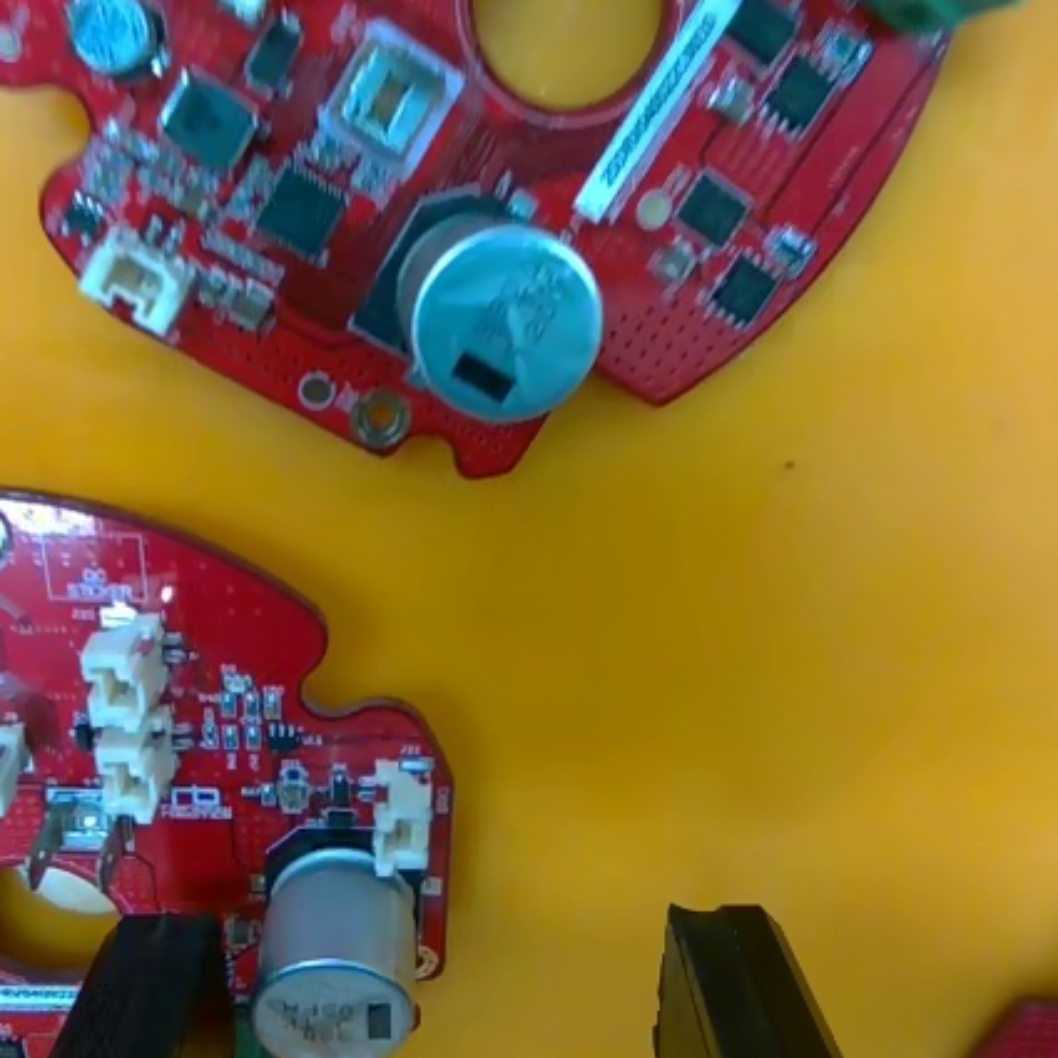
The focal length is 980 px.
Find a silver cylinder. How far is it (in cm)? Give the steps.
Pixel: (337, 959)
Endpoints: (260, 958), (414, 958)
Size in pixels = 414 − 260 = 154 px
Real size ≈ 1.5 cm
Depth = focal length × real size ÷ size in pixels = 980 × 1.5 ÷ 154 = 9.5 cm
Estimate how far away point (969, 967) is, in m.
0.13
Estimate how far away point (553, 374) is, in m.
0.08
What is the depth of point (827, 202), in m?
0.10
